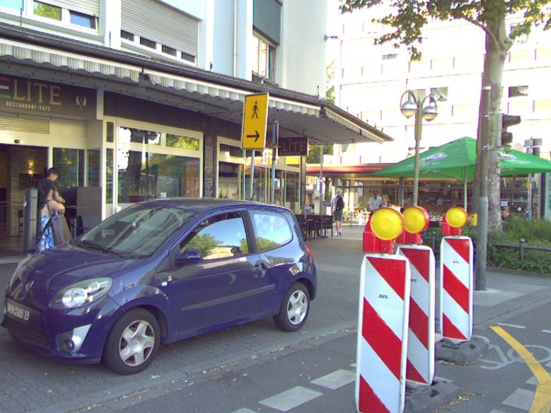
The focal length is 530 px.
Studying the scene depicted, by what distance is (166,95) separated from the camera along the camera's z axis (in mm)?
11063

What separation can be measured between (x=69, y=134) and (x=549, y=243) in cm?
1046

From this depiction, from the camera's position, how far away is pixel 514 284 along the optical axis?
10.3 meters

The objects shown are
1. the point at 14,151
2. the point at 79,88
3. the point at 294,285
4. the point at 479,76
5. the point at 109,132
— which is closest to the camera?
the point at 294,285

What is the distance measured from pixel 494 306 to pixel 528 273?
13.0 ft

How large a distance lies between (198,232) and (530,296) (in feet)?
18.9

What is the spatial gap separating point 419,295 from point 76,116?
750 cm

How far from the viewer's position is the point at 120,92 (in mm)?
11076

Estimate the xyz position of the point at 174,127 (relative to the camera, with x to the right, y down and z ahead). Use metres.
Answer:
(-2.46, -1.84, 12.73)

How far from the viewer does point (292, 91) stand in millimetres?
12002

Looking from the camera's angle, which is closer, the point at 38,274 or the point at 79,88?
the point at 38,274

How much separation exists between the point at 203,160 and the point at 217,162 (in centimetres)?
86

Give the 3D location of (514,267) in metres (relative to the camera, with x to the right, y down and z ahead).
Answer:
(4.85, 1.21, 12.06)

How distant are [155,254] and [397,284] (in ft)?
20.1

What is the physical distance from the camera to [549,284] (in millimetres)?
10421

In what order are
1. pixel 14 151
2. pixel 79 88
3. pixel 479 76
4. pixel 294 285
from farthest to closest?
1. pixel 479 76
2. pixel 14 151
3. pixel 79 88
4. pixel 294 285

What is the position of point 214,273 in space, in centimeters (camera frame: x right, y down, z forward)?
(-60, 63, 521)

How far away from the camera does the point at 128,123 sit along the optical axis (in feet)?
37.3

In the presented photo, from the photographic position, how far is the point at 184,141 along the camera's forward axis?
45.0 ft

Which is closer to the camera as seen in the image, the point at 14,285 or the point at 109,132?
the point at 14,285

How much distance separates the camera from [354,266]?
38.6ft

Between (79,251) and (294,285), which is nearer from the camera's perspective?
(79,251)

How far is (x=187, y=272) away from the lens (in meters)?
4.98
